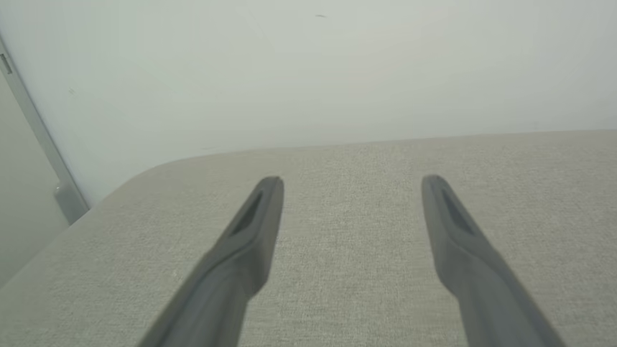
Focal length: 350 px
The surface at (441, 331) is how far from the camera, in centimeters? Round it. 22
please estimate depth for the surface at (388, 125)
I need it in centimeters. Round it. 65
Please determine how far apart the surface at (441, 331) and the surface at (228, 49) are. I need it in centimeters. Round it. 58
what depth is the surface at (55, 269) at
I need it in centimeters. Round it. 38
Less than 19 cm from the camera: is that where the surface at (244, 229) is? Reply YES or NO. YES
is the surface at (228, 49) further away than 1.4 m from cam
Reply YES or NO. NO
